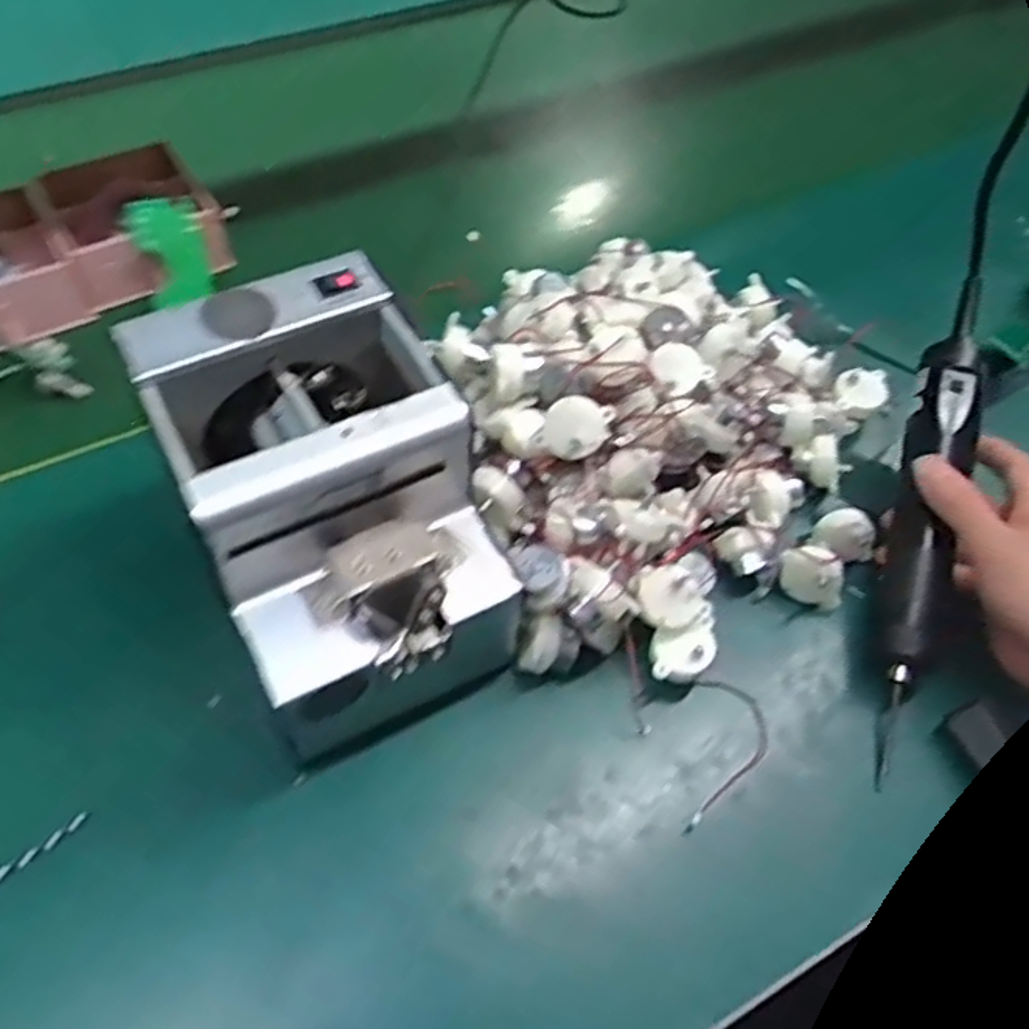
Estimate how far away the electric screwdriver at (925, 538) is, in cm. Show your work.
Edges: (960, 336), (876, 789)
Real size across the line of sight: about 25.7 cm
Size in the image = sqrt((960 - 876)^2 + (789 - 336)^2) = 461 px
Focal length: about 930 px
Distance = focal length * real size / size in the image = 930 * 25.7 / 461 = 51.8 cm
